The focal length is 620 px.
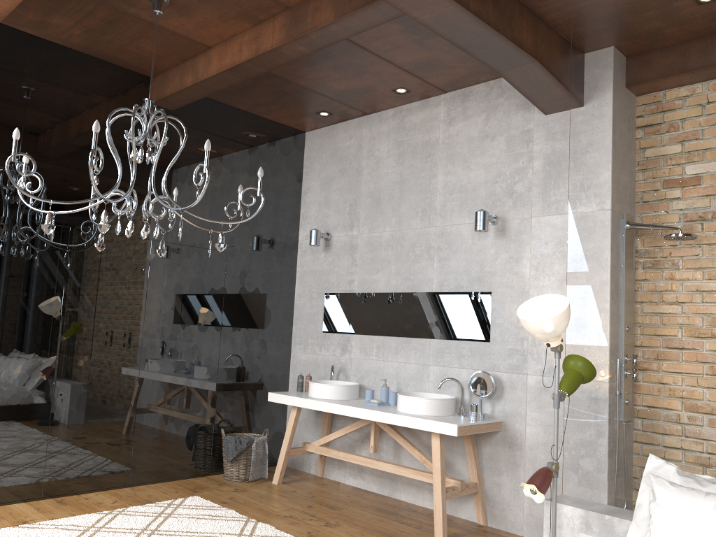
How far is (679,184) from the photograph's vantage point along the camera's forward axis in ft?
10.6

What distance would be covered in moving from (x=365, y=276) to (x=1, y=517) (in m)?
3.24

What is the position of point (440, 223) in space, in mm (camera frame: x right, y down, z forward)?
(678, -369, 5071)

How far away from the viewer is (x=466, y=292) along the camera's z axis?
190 inches

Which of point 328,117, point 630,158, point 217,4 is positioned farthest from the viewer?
point 328,117

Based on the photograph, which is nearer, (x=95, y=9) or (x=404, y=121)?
(x=95, y=9)

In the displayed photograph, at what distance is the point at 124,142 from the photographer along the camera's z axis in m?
5.02

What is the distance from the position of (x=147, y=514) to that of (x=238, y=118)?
137 inches

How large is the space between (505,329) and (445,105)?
1.95 meters

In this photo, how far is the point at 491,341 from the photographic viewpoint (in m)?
4.61

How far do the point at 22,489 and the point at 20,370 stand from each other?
83cm

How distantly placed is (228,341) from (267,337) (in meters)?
0.45

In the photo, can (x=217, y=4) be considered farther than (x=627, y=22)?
Yes

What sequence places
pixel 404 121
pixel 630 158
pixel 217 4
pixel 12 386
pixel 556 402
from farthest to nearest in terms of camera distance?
1. pixel 404 121
2. pixel 12 386
3. pixel 217 4
4. pixel 630 158
5. pixel 556 402

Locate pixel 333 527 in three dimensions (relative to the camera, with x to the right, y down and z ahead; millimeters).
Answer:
(-169, 1767, 4229)

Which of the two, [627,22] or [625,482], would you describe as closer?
[625,482]

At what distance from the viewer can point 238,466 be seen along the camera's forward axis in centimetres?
529

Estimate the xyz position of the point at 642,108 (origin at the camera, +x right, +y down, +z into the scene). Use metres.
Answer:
(1.56, -0.88, 3.40)

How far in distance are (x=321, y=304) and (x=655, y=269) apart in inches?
131

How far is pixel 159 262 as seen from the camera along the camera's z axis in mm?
5200

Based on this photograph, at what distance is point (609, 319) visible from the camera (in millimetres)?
3395

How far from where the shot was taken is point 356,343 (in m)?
5.58

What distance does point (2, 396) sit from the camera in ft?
14.2
